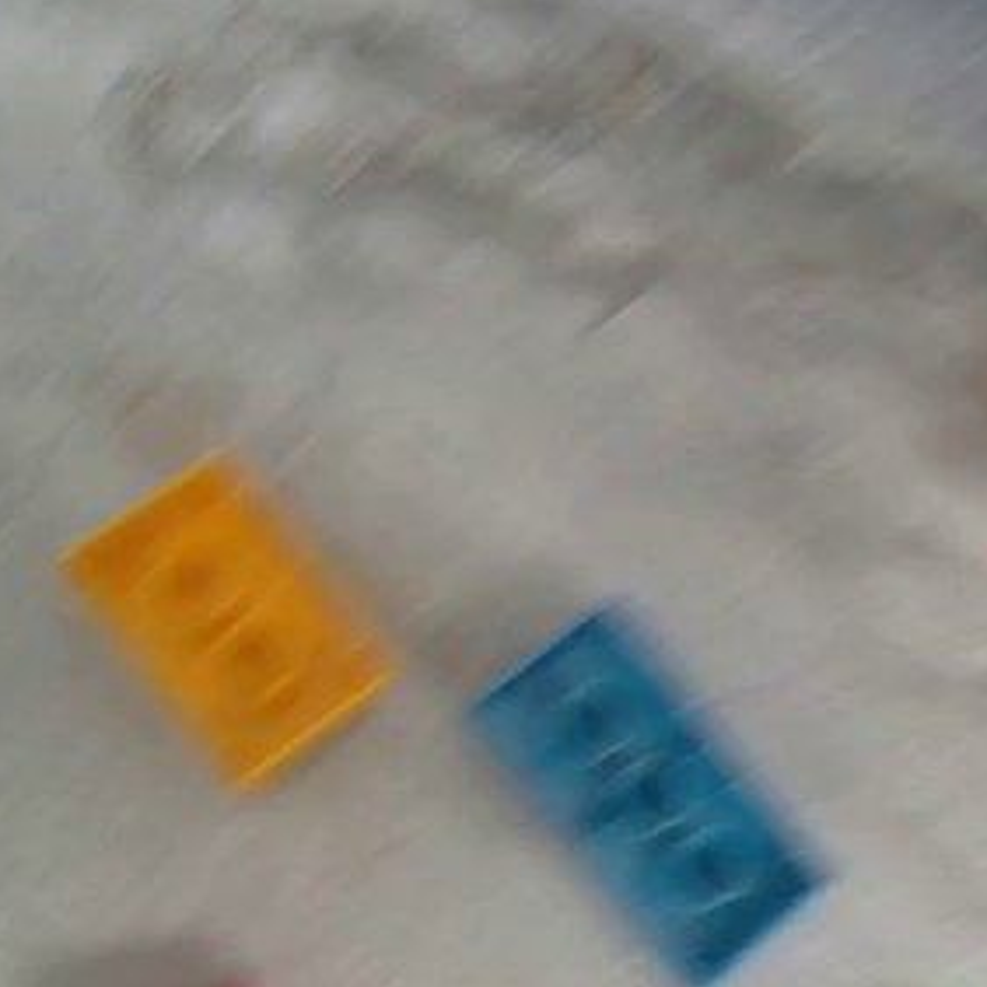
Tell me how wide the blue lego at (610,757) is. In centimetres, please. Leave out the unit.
3.0

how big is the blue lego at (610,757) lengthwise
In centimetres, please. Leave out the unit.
6.2

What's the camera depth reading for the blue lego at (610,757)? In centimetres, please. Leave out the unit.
23.7

